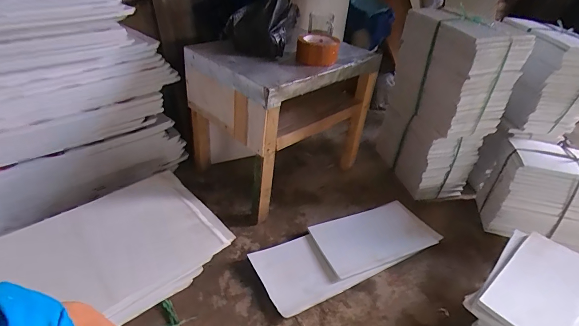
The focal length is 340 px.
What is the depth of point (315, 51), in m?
0.825
